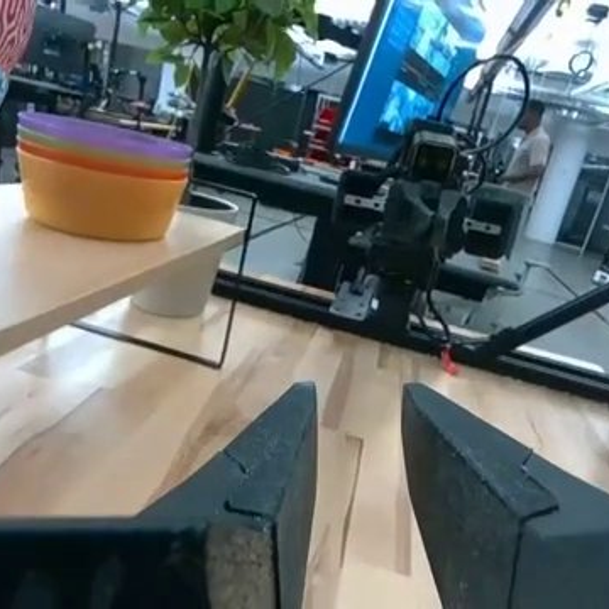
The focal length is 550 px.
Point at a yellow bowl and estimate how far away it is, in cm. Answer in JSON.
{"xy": [90, 203], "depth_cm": 35.4}
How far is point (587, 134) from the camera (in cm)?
397.8
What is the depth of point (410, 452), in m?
0.098
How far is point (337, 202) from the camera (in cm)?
58.3
